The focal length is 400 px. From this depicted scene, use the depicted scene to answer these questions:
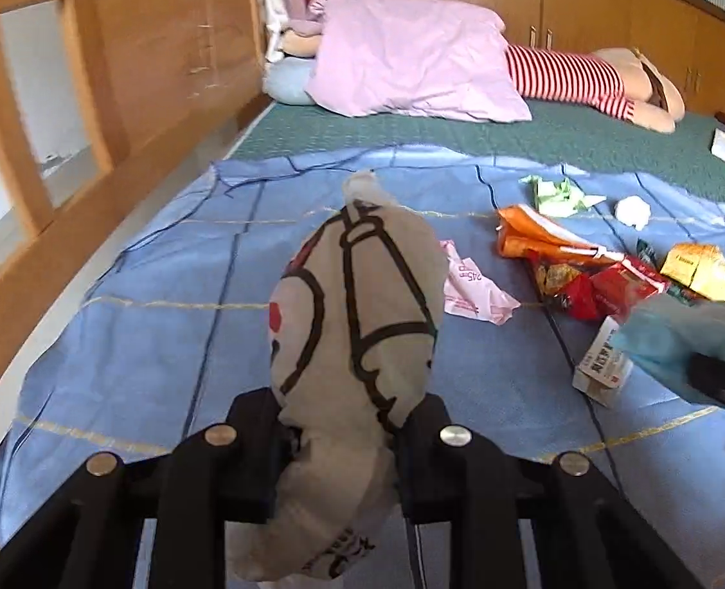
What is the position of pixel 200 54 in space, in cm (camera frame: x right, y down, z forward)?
(-28.6, -42.6, 57.0)

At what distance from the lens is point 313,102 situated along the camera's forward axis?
825 millimetres

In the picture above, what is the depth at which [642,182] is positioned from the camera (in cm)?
56.4

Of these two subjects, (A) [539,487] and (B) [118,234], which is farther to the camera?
(B) [118,234]

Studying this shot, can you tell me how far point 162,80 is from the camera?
47.1 centimetres

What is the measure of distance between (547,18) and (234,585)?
5.284ft

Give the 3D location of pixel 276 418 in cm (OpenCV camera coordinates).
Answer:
(-2.0, 2.9, 8.7)

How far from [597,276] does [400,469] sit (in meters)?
0.340

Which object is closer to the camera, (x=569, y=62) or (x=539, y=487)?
(x=539, y=487)

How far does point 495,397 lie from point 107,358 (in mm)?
342

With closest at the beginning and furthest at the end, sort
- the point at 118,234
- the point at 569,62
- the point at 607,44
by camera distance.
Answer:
1. the point at 118,234
2. the point at 569,62
3. the point at 607,44

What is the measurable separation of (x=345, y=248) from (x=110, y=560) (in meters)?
0.086

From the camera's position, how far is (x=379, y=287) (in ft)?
0.301

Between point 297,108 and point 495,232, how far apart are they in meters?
0.611

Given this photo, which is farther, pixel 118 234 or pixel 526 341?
pixel 118 234

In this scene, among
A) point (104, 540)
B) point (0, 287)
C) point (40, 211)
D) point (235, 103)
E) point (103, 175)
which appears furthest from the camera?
point (235, 103)

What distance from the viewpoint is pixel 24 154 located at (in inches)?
9.98

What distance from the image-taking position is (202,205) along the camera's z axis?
0.508 metres

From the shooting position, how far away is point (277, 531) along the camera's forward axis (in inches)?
3.03

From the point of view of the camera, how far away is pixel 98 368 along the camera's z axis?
30.0cm

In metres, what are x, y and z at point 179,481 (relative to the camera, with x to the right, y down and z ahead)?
(-0.034, 0.036, 0.063)

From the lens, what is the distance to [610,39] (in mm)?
1033

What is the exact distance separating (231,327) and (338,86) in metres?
0.624
